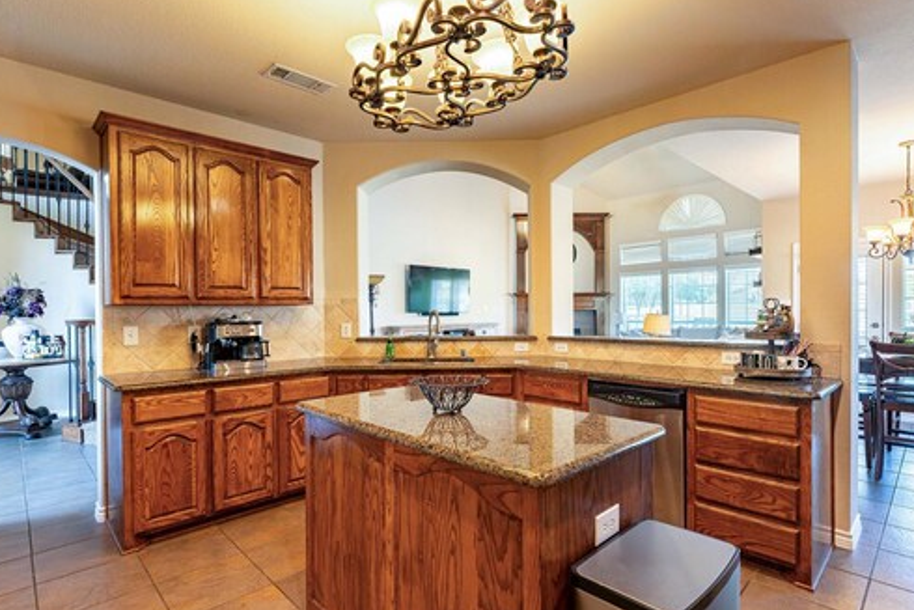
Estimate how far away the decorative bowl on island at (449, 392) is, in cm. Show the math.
Endpoints: (410, 382), (487, 382)
Actual span ≈ 26.8 cm
Span in the image = 487 − 410 = 77 px
Focal length ≈ 490 px
Distance from the camera = focal length × actual span ÷ span in the image = 490 × 26.8 ÷ 77 = 170.5 cm
